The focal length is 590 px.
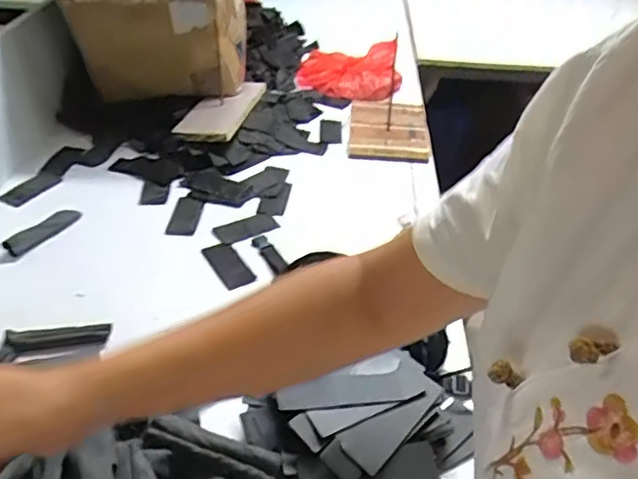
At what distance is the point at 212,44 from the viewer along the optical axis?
133.6 cm

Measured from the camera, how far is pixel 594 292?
27.3 centimetres

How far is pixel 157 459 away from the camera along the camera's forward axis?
2.099ft

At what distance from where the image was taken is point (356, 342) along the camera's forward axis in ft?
1.42

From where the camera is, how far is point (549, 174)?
0.29 metres

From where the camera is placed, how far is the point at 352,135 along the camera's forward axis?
55.07 inches

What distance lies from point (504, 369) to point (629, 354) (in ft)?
0.21

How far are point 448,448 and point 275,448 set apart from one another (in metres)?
0.22

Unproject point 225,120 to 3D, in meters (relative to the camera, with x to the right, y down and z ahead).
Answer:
(-0.216, -0.272, 1.353)

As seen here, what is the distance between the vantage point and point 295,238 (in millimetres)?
1138

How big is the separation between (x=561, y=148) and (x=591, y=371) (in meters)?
0.11

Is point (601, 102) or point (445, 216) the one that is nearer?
point (601, 102)

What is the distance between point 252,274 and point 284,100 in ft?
2.08

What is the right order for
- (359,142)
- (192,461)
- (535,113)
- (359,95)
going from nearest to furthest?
(535,113) → (192,461) → (359,142) → (359,95)

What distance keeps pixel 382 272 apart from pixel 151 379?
178 millimetres

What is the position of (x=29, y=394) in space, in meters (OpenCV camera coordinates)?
(-0.176, 0.094, 0.359)

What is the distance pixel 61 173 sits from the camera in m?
1.26

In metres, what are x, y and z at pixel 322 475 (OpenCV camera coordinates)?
(0.004, 0.256, 0.639)

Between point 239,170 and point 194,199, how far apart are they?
5.04 inches

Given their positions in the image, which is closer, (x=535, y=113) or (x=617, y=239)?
(x=617, y=239)

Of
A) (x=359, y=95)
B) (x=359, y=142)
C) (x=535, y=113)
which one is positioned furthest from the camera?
(x=359, y=95)

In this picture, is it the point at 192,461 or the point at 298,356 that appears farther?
the point at 192,461

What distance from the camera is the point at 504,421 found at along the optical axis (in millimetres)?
296
